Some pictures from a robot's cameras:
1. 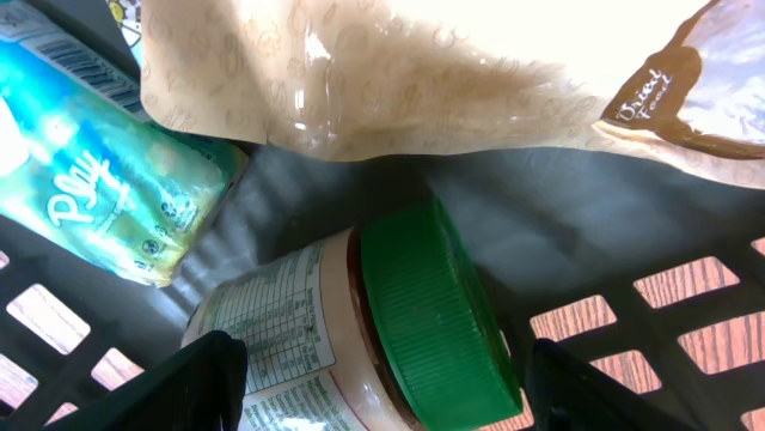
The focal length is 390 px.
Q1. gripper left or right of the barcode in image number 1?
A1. Right

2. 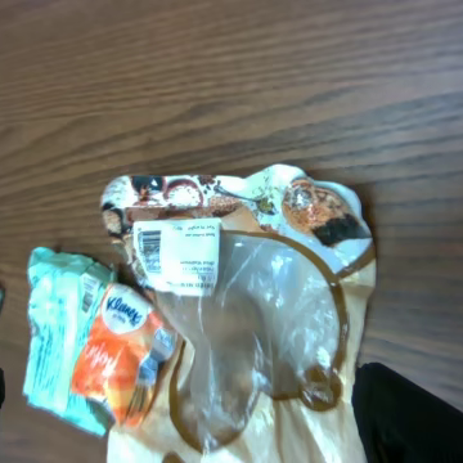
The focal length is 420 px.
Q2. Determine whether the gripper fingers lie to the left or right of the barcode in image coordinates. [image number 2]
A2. Right

